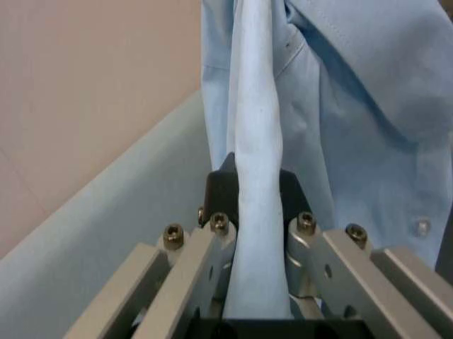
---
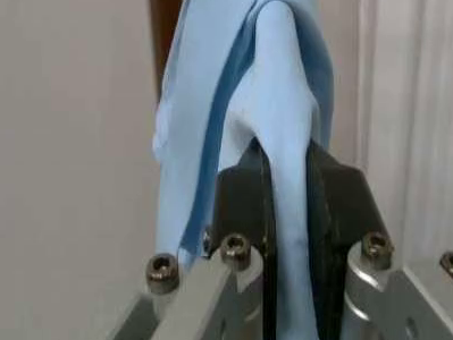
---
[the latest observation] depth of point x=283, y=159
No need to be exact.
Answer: 12 centimetres, roughly.
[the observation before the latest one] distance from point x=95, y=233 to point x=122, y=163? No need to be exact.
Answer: My estimate is 13 centimetres.
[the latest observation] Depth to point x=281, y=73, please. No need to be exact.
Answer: Close to 13 centimetres.
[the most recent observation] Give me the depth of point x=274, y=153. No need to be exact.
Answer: About 12 centimetres.
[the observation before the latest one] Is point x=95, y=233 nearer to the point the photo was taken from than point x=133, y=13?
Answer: yes
